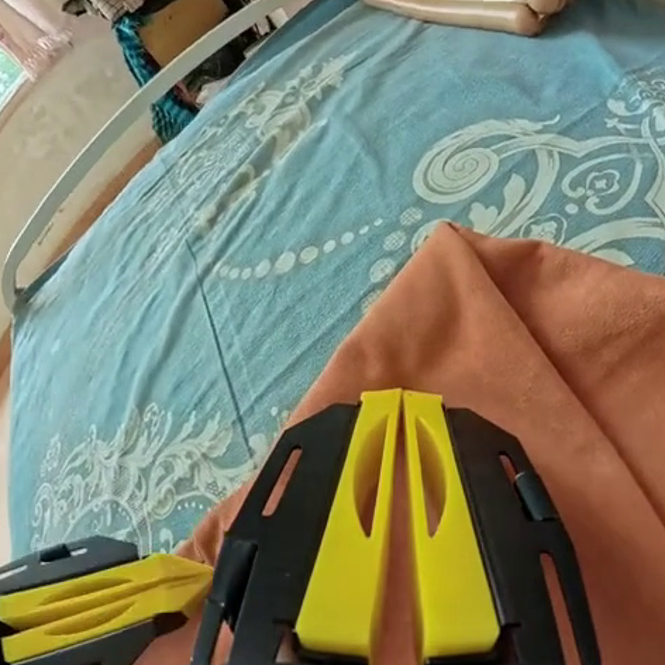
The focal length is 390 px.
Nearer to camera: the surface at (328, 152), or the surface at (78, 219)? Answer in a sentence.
Between the surface at (328, 152) and the surface at (78, 219), the lens is nearest to the surface at (328, 152).
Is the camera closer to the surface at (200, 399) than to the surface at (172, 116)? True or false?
true
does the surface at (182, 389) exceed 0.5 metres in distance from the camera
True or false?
false
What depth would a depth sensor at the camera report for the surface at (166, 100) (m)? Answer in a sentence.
From the viewpoint of this photo, the surface at (166, 100) is 1.826 metres away.
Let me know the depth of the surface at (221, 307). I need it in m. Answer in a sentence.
The z-distance from the camera to the surface at (221, 307) is 0.319 metres.
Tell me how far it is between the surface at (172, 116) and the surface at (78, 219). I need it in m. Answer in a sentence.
The surface at (78, 219) lies at a distance from the surface at (172, 116) of about 1.306 metres.
